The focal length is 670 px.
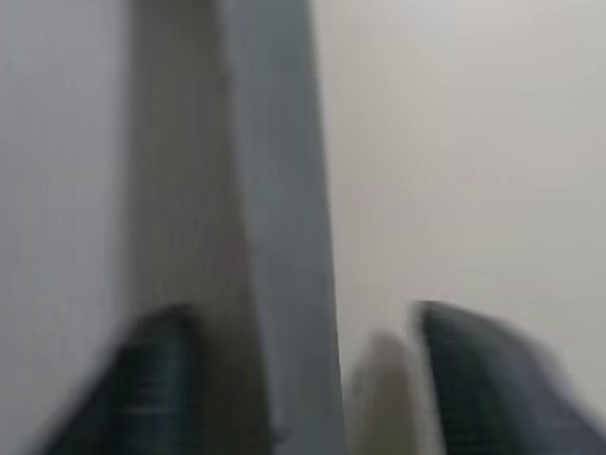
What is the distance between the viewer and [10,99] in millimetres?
117

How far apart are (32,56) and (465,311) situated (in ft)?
0.291

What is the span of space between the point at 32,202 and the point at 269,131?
46 millimetres

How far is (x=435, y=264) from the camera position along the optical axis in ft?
0.345

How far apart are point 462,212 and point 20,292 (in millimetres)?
72

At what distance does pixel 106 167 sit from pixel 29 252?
0.019m

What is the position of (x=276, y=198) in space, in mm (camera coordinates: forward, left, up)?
(87, 4, 4)

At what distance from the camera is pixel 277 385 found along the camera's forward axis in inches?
3.11

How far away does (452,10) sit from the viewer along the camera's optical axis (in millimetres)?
133

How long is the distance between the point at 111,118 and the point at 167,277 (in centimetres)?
3.3

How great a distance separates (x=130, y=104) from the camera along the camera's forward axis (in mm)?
117

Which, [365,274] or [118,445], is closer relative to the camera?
[118,445]

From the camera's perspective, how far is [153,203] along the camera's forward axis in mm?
108

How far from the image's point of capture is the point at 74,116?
116 mm

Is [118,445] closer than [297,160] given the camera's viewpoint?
Yes

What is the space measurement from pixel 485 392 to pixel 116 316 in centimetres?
5.5

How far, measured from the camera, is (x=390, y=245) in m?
0.105

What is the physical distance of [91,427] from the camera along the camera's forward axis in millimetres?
68

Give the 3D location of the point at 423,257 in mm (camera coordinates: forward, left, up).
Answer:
(105, -19, -5)

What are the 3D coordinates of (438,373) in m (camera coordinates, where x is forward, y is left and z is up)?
(0.091, -0.018, -0.020)

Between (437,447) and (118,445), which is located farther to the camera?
(437,447)
